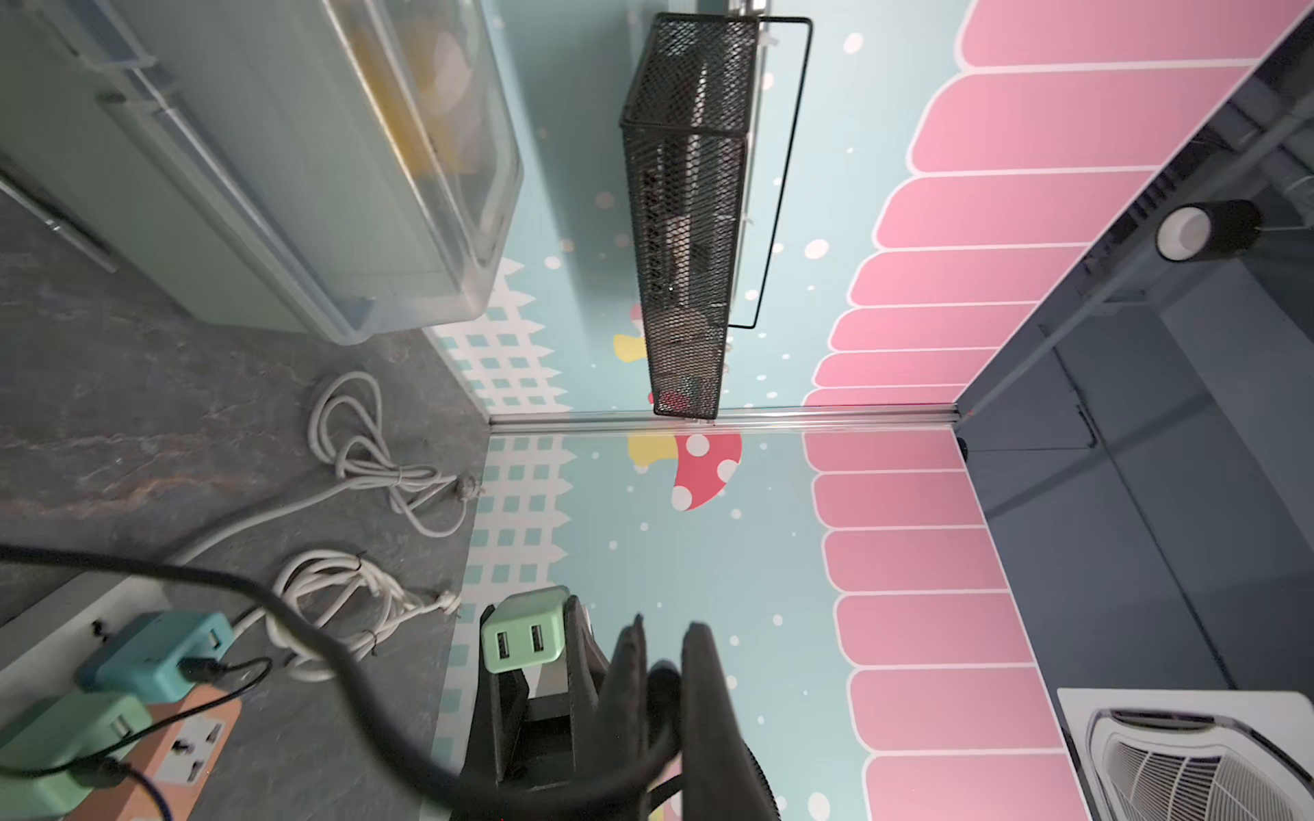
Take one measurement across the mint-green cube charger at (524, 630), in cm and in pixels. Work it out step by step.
True size ≈ 4.5 cm
Edge pixels: (481, 639), (563, 622)
Size in pixels = sqrt((563 - 481)^2 + (639 - 622)^2) = 84 px
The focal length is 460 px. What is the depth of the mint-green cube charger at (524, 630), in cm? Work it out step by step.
Depth = focal length * true size / size in pixels = 460 * 4.5 / 84 = 24.6 cm
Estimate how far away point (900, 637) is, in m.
0.754
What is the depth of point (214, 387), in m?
0.349
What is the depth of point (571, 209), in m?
0.557
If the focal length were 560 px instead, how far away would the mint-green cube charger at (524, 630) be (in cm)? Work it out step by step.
Depth = focal length * true size / size in pixels = 560 * 4.5 / 84 = 30.0 cm
